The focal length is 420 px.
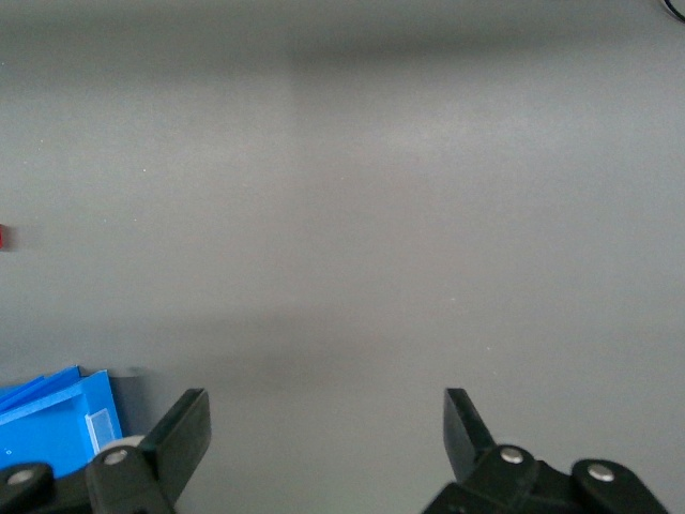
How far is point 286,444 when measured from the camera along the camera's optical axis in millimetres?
611

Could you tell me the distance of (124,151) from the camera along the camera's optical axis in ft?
1.827

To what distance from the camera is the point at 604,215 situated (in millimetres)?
538

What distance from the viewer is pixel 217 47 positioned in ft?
1.739

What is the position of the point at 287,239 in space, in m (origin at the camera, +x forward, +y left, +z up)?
(0.564, 0.079, 0.026)

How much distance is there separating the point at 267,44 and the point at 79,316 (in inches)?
18.22

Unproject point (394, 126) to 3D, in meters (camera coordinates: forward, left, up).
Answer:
(0.535, -0.063, 0.170)

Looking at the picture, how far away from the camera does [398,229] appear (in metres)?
0.555

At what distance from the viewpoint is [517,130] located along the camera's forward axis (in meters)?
0.527

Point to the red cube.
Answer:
(0, 236)

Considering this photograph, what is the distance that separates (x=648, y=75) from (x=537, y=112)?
0.138 metres

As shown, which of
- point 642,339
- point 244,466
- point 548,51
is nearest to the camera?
point 548,51

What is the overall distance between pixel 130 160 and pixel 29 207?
6.48 inches

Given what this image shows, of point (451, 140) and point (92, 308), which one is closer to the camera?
point (451, 140)

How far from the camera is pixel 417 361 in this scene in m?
0.580

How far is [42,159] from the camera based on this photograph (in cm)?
56.4

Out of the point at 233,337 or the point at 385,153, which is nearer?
the point at 385,153

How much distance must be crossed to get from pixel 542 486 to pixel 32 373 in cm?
73.7
